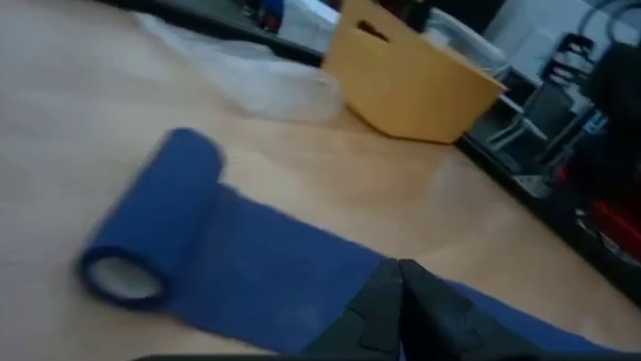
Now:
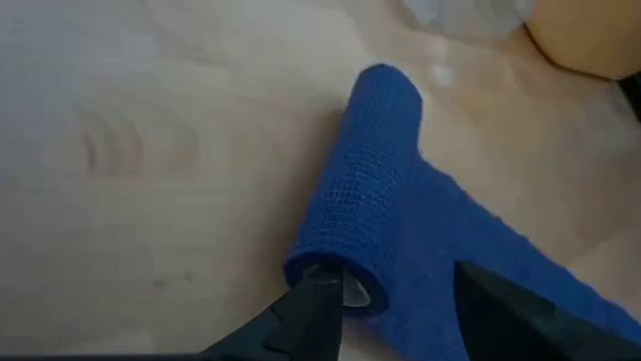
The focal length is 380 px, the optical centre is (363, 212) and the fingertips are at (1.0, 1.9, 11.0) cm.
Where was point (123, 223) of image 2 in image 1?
out of view
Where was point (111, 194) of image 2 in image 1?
out of view
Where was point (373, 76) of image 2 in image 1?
[175, 137]
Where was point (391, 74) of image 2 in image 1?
[191, 134]
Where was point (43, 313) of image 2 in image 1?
out of view
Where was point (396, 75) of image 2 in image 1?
[195, 135]
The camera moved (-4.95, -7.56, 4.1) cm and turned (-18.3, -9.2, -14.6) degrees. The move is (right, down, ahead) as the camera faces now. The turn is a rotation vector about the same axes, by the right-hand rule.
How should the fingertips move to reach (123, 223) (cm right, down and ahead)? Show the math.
Match in image 1: out of view, so can't triangulate
Estimated depth ≈ 10.7 cm
Right of the camera = (x - centre x) · depth / focal length = (123 - 363) · 10.7 / 380 = -6.8 cm
Down from the camera = (y - centre y) · depth / focal length = (223 - 212) · 10.7 / 380 = 0.3 cm
Offset = (right, down, depth) - fingertips = (-6.8, 0.3, 10.7) - (1.0, 1.9, 11.0) = (-7.8, -1.6, -0.3) cm
Between the fingers? no
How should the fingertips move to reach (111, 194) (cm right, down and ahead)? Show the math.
Match in image 1: out of view, so can't triangulate
Estimated depth ≈ 10.8 cm
Right of the camera = (x - centre x) · depth / focal length = (111 - 363) · 10.8 / 380 = -7.2 cm
Down from the camera = (y - centre y) · depth / focal length = (194 - 212) · 10.8 / 380 = -0.5 cm
Offset = (right, down, depth) - fingertips = (-7.2, -0.5, 10.8) - (1.0, 1.9, 11.0) = (-8.2, -2.4, -0.2) cm
Between the fingers? no
